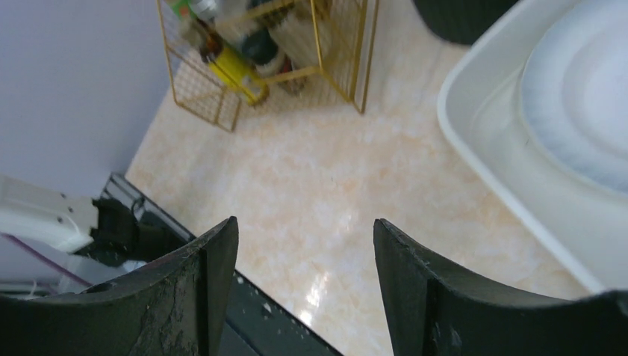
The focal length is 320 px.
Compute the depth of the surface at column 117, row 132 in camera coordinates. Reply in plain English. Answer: Around 74.3 cm.
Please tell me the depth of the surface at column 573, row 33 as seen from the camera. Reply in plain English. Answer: Maybe 29.7 cm.
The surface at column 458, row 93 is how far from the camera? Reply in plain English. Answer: Roughly 31.0 cm from the viewpoint.
